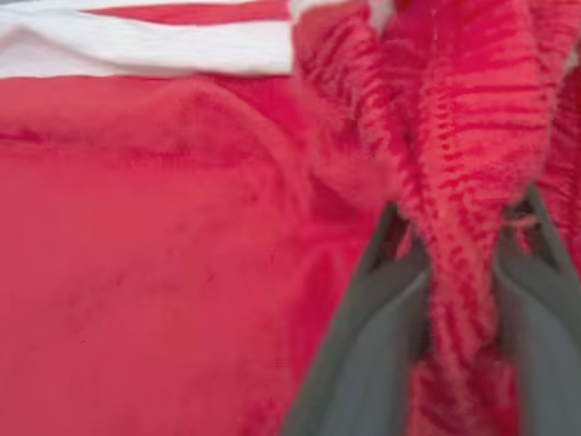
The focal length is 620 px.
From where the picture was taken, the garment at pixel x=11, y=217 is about 20.5 cm away.
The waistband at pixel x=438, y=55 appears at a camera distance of 9.9 cm.
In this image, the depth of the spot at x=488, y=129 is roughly 9.0 cm.
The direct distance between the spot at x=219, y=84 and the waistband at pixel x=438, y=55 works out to 9.2 cm.
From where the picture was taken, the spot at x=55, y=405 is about 18.3 cm away.
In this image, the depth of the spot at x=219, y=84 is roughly 17.9 cm.
